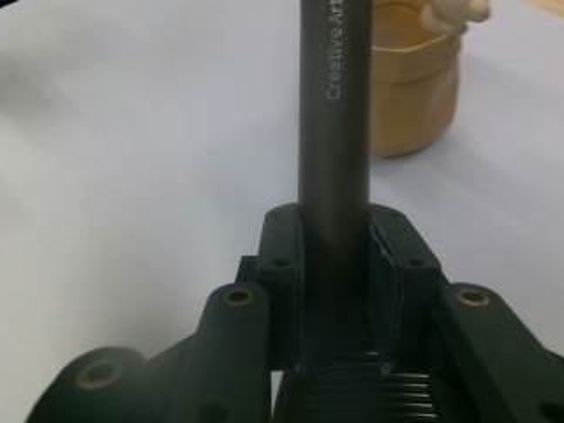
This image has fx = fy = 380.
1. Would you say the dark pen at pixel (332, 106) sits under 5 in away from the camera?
Yes
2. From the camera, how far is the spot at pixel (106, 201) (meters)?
0.265 m
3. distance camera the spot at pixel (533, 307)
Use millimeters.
186 mm
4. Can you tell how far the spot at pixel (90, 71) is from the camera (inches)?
13.6 in
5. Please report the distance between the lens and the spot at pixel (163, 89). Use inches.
12.5 in
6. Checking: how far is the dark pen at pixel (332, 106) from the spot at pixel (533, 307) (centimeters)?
17.5 cm
